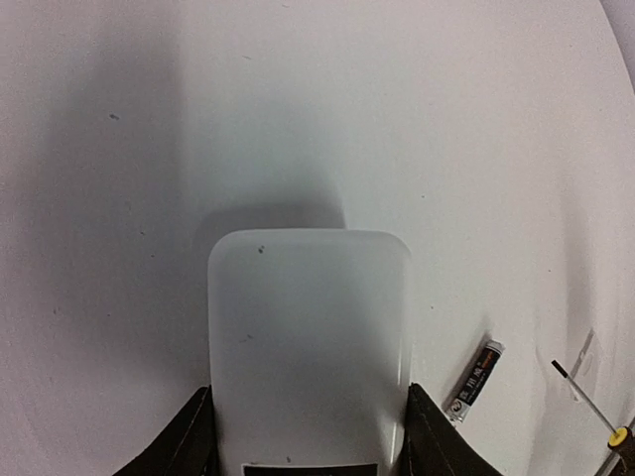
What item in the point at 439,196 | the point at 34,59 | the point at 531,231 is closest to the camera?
the point at 34,59

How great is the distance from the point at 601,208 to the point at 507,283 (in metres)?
0.15

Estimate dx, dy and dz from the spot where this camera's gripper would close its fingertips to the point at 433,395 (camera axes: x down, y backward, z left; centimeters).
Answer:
(2.0, -4.0, -5.6)

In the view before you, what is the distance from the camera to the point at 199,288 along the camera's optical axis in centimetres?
10.2

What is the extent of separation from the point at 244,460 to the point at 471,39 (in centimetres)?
21.5

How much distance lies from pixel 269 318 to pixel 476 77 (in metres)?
0.16

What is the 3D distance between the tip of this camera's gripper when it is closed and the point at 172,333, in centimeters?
4.8

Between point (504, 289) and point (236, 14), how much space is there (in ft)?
0.57

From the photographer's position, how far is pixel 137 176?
0.10m

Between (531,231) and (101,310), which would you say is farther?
(531,231)

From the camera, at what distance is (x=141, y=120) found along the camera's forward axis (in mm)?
97

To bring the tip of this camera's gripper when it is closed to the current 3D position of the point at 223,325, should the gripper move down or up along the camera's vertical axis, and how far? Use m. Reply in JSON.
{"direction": "up", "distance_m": 0.030}

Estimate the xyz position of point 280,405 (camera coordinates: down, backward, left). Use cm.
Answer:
(4.3, -7.7, 0.7)

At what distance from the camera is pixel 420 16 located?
0.461 feet

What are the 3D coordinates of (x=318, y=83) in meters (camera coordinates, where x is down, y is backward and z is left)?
(-0.056, -0.119, -0.004)

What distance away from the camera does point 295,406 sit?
7.7cm

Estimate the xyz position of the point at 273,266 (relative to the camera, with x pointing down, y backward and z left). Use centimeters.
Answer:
(0.8, -8.2, 0.8)

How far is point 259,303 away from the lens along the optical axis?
0.08 metres

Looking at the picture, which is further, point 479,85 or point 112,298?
point 479,85

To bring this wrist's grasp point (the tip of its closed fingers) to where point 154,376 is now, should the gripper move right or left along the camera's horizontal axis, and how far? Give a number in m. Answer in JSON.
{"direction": "left", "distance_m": 0.049}

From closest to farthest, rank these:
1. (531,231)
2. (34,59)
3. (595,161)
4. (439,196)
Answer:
(34,59), (439,196), (531,231), (595,161)

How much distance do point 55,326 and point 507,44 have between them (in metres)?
0.27

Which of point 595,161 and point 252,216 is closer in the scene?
point 252,216

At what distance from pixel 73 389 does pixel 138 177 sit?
0.242 ft

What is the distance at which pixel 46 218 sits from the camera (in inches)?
3.33

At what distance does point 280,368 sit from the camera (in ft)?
0.26

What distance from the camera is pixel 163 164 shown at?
0.10m
